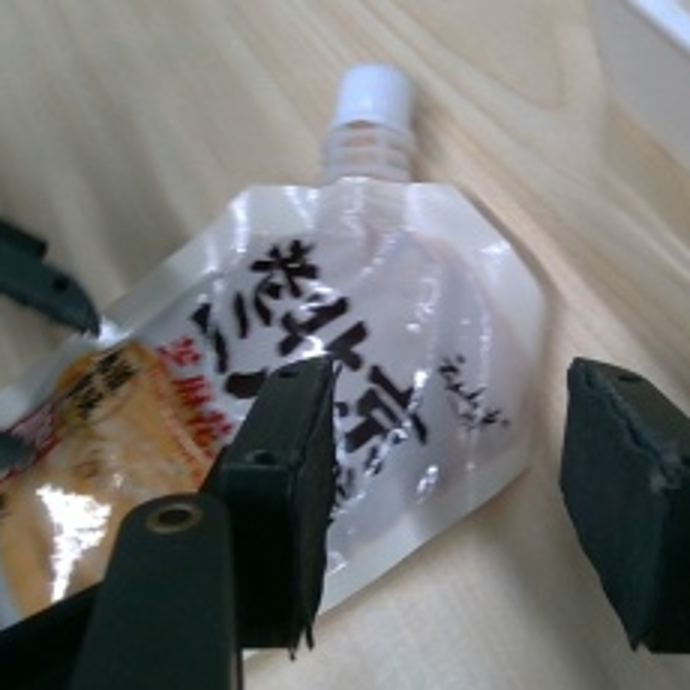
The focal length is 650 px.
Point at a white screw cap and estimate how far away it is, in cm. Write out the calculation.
Position in the image: (376, 94)
Edges: (341, 95), (413, 98)
Size in the image = √((413 - 341)² + (98 - 95)²) = 72 px
Real size ≈ 1.6 cm
Distance = focal length × real size / size in the image = 650 × 1.6 / 72 = 14.4 cm
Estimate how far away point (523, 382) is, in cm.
12.9
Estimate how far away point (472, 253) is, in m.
0.13
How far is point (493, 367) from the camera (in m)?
0.13
